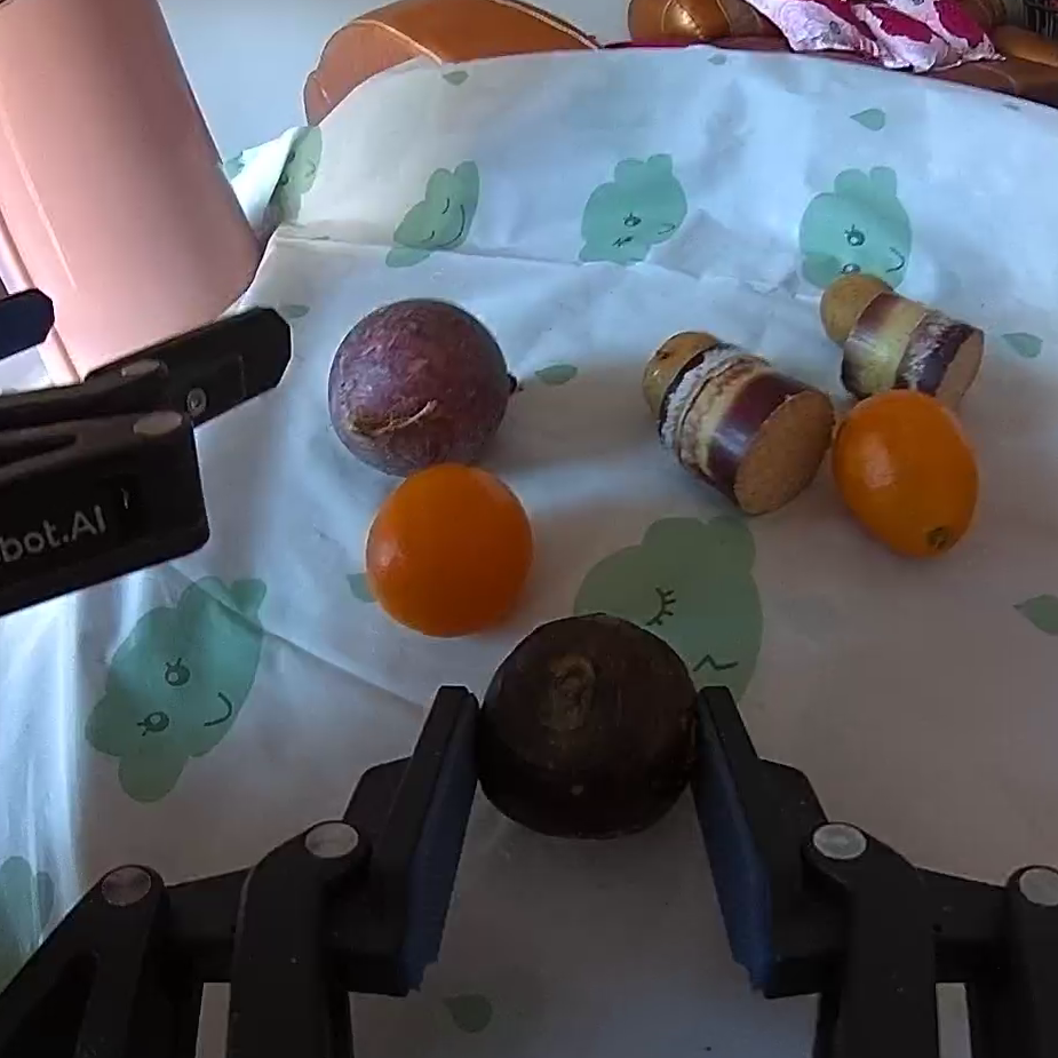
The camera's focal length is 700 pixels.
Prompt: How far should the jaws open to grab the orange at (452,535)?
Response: 3.5 cm

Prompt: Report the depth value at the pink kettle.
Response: 20.3 cm

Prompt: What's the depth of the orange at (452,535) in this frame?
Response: 14.3 cm

